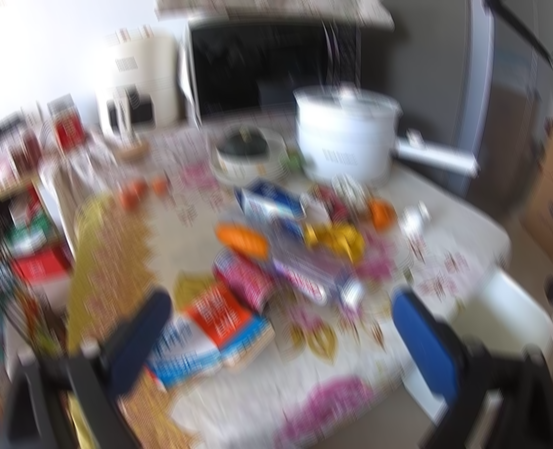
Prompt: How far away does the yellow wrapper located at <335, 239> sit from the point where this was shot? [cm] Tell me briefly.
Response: Approximately 34.9 centimetres.

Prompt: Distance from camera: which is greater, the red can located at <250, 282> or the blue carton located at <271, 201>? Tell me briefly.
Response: It's the blue carton.

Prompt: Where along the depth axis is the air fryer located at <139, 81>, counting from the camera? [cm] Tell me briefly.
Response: Around 51.9 centimetres.

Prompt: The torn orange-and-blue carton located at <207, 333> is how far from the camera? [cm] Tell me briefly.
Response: 25.1 centimetres or so.

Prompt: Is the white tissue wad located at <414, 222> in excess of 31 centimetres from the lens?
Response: Yes.

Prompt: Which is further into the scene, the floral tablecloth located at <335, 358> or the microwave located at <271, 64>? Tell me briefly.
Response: The microwave sits farther back.

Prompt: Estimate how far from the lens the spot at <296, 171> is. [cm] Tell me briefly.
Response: 60.9 centimetres.

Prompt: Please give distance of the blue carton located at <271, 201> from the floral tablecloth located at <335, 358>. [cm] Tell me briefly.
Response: Close to 22.2 centimetres.

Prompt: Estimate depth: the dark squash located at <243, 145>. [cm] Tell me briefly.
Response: Approximately 50.0 centimetres.

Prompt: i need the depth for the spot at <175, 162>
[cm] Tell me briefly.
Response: I'd say 63.0 centimetres.

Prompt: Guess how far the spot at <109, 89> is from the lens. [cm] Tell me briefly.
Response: Depth: 50.8 centimetres.

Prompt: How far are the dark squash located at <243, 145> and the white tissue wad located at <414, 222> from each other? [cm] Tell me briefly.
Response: Roughly 34.8 centimetres in a straight line.

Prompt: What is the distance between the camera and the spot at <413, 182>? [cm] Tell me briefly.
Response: The camera is 56.3 centimetres from the spot at <413, 182>.

